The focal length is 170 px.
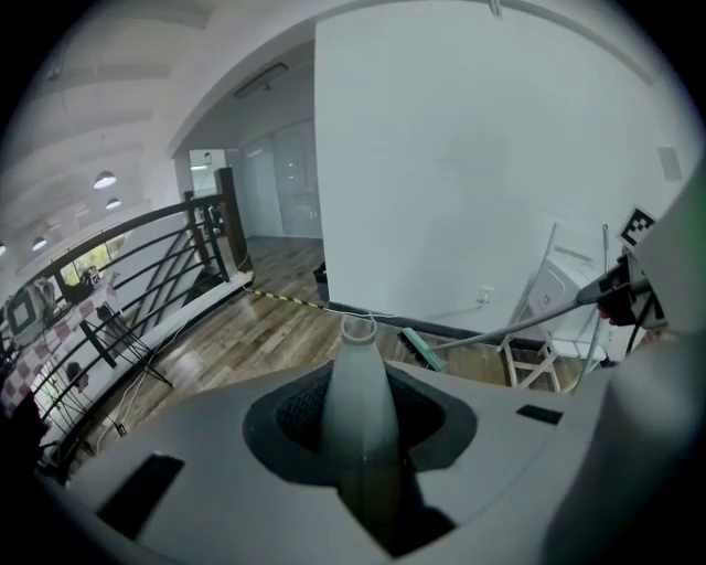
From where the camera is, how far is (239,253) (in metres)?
1.635

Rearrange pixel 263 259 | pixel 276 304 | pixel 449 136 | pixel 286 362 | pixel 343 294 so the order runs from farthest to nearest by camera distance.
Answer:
pixel 263 259, pixel 276 304, pixel 343 294, pixel 286 362, pixel 449 136

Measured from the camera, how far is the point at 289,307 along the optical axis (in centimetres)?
138.4

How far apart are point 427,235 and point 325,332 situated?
894 millimetres

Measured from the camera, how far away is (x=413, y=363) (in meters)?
0.886

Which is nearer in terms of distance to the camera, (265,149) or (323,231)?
(323,231)

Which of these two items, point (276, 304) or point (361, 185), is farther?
point (276, 304)

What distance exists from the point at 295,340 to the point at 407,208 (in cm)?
106.9

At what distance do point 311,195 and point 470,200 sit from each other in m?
2.867

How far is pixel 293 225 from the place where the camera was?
3361mm

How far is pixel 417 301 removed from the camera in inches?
39.84

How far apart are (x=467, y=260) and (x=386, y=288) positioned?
0.501 meters

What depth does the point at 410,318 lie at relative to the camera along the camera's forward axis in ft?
3.574

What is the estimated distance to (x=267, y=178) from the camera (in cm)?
306.2

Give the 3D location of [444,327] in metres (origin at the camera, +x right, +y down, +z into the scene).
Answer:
(0.591, 0.309, 1.013)

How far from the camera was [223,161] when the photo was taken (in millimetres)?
2724

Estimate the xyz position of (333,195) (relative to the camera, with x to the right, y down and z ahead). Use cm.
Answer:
(-12.4, -49.5, 90.6)
